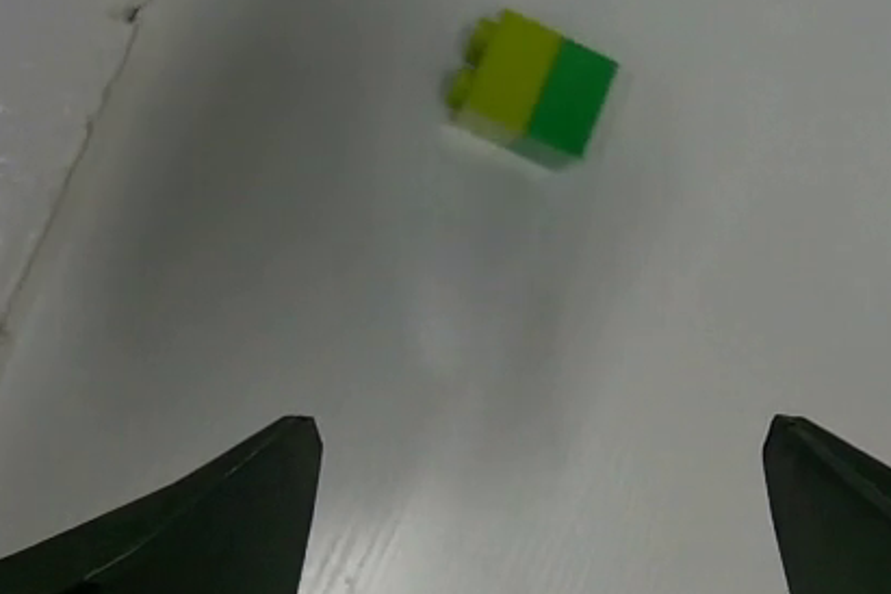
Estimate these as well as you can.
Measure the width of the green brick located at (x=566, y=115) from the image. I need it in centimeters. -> 1.8 cm.
